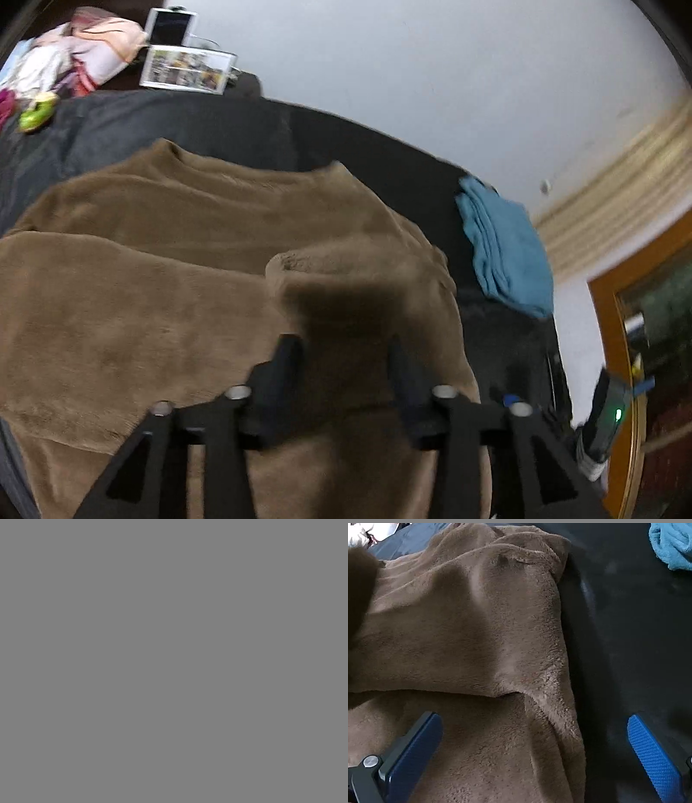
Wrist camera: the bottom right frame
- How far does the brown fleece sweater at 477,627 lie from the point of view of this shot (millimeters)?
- 199 mm
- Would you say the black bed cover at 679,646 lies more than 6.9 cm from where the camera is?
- Yes
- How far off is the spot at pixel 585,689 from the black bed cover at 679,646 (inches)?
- 3.9 in
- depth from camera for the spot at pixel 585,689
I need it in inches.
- 7.2 in
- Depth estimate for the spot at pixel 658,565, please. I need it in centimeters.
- 20.8 cm
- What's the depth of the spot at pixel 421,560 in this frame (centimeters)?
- 30.2 cm
